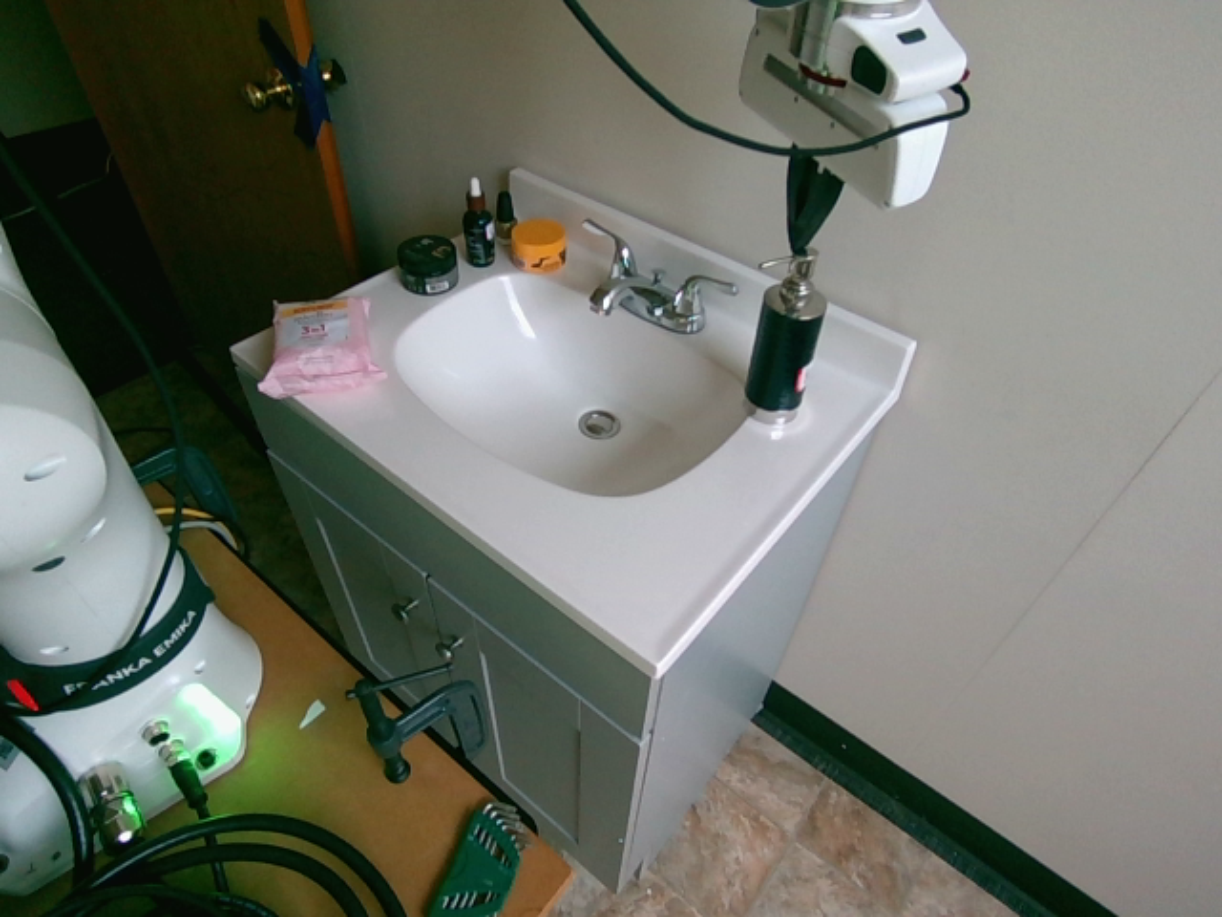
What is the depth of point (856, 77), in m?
0.508
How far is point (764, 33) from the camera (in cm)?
59.3
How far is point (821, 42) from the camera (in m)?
0.514
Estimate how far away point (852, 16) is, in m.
0.492
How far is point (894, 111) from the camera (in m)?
0.501
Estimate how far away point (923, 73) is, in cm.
48.1
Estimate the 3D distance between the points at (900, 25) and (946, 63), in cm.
4.0
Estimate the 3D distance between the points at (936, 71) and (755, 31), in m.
0.177
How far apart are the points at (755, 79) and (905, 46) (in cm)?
16.2
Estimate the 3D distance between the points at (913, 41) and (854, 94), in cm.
5.2
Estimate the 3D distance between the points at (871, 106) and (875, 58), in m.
0.038
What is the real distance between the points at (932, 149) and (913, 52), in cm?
6.6
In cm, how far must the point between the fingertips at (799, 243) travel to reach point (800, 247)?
1.1
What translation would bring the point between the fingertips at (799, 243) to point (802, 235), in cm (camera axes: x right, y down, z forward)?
-0.3, 0.0, -2.4
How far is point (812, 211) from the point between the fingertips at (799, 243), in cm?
5.1
